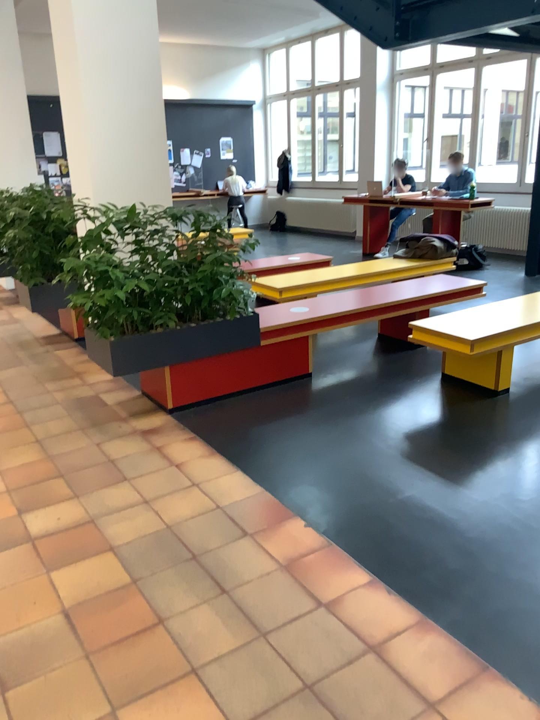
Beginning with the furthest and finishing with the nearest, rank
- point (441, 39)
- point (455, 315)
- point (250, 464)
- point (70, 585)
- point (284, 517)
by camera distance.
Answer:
point (455, 315) > point (441, 39) > point (250, 464) > point (284, 517) > point (70, 585)

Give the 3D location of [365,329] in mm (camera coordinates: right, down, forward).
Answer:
(739, -176, 4562)

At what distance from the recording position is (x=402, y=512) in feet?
8.52

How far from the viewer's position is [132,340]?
3.49m

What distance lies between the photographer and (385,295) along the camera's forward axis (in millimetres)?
4625

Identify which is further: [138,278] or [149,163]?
[149,163]

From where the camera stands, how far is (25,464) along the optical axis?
122 inches

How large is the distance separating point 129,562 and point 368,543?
0.94 m

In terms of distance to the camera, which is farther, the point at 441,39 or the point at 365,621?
the point at 441,39

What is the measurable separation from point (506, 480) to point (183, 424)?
1.78 metres

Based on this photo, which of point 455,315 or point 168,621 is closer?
point 168,621

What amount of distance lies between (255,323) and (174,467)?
4.36 ft

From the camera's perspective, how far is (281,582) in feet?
7.13

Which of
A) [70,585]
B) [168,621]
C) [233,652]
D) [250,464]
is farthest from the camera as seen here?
[250,464]

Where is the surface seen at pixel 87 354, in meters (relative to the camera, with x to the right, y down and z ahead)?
(-1.44, 0.02, 4.75)

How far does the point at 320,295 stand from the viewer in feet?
15.0

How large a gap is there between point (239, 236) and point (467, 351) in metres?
1.59

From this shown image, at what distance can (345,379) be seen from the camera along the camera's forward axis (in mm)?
4164

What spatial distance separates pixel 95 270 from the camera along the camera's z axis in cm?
345

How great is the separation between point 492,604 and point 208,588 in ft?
3.25

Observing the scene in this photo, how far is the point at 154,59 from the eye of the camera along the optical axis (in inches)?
161

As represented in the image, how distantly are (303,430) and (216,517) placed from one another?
0.96m

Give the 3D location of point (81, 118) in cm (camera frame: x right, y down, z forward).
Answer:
(-124, -154, 395)
